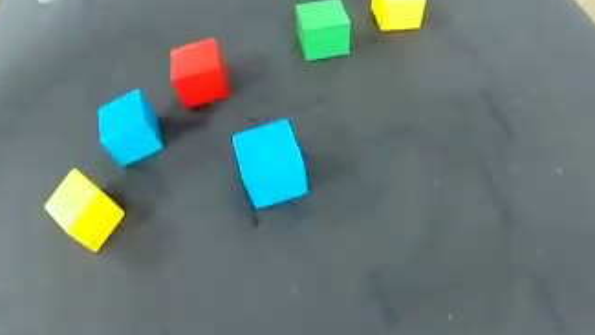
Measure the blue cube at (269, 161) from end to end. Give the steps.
Physical size ~ 4.2 cm
Opposite edges: (258, 126), (284, 203)
Size in the image = sqrt((284 - 258)**2 + (203 - 126)**2) = 81 px
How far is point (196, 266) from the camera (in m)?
0.192
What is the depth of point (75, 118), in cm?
23.4
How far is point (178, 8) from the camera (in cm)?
27.7
